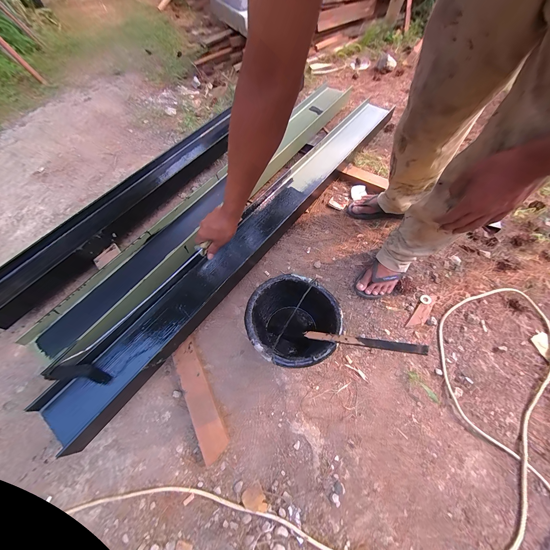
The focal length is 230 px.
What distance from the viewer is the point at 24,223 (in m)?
1.009

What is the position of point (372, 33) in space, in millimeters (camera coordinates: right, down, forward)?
(736, -1818, 1737)

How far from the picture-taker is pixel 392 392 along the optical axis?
672 mm

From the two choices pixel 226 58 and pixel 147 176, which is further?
pixel 226 58

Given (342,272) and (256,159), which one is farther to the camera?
(342,272)

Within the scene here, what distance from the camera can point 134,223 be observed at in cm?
91.8

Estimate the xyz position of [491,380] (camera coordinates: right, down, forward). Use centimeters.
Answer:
(62.7, 30.7, 66.9)

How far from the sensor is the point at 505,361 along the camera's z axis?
694 mm

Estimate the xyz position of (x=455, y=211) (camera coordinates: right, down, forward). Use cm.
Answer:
(33.9, -12.0, 43.3)

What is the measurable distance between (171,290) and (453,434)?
90.0 cm

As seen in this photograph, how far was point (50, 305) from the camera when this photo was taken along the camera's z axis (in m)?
0.847

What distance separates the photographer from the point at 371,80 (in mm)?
1556

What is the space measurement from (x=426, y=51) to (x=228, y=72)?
158.2cm

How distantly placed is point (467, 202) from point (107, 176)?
142.5cm

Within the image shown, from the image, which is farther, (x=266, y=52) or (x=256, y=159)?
(x=256, y=159)

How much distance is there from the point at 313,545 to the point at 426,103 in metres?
1.037

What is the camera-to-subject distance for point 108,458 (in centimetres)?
62.2

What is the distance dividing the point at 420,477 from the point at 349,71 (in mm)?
2228

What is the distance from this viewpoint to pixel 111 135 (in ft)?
4.270

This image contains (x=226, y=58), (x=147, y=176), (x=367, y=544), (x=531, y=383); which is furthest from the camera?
(x=226, y=58)

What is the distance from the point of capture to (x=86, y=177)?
3.785ft

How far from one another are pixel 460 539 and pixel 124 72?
2999 mm

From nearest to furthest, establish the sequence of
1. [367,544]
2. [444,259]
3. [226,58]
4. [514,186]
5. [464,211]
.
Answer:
1. [514,186]
2. [464,211]
3. [367,544]
4. [444,259]
5. [226,58]
